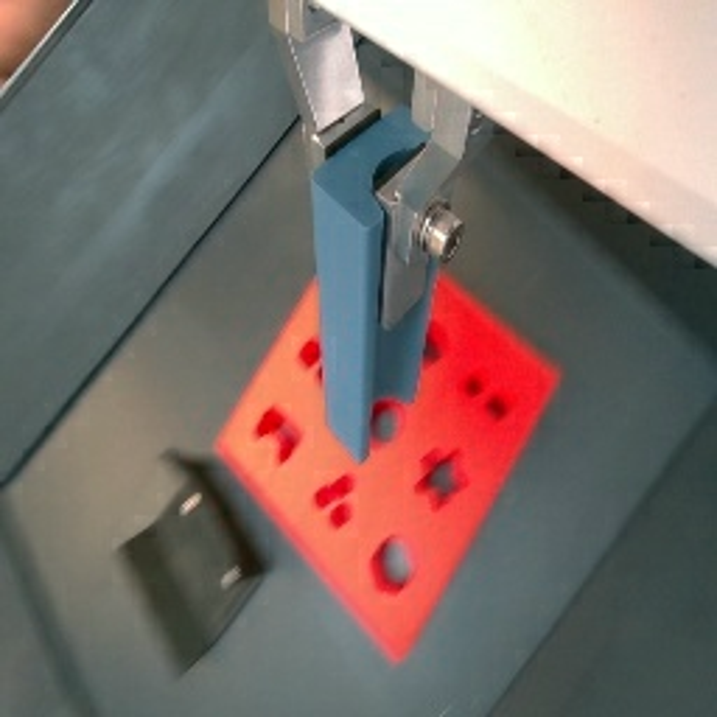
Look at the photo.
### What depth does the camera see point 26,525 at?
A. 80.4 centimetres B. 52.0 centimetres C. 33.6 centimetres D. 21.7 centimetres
B. 52.0 centimetres

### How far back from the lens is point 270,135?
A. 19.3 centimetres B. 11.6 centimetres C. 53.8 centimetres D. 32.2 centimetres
C. 53.8 centimetres

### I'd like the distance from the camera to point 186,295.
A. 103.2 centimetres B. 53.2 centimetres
B. 53.2 centimetres

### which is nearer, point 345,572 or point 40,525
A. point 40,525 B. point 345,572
B. point 345,572

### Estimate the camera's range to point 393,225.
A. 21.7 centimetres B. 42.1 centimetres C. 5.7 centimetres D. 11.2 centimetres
D. 11.2 centimetres

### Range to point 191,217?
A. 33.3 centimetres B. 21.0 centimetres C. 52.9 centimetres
C. 52.9 centimetres

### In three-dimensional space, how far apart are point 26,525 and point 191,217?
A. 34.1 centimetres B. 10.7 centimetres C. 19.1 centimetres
A. 34.1 centimetres

